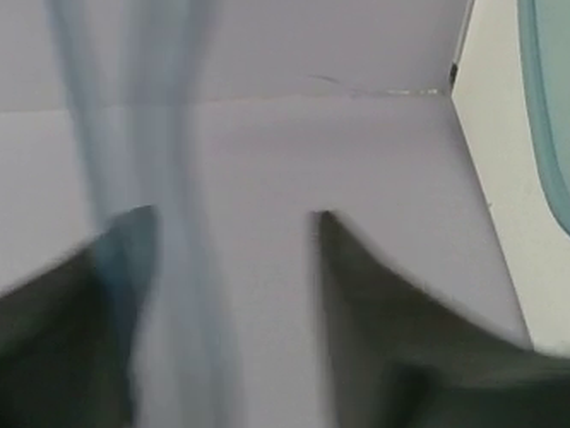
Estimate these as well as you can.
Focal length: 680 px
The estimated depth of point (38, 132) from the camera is 33.6 inches.
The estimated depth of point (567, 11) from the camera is 16.6 inches.
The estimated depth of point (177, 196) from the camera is 30.9 inches.
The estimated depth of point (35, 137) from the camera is 33.4 inches.
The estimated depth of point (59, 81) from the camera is 33.4 inches.
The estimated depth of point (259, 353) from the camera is 25.9 inches.
